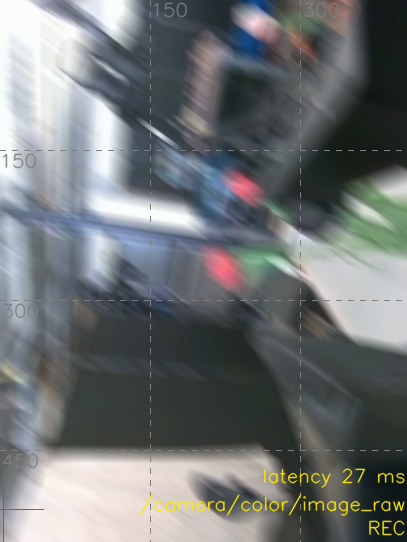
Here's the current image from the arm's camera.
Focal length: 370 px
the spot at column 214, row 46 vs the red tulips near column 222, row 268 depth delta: 2.11 m
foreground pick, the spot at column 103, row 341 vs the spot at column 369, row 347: The spot at column 369, row 347
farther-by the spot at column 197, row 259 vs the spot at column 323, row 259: 4.52 m
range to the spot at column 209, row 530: 1.87 m
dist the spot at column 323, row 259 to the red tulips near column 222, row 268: 0.37 m
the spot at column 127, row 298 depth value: 1.04 m
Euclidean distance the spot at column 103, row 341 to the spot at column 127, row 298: 2.12 m
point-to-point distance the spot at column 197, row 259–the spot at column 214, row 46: 3.04 m
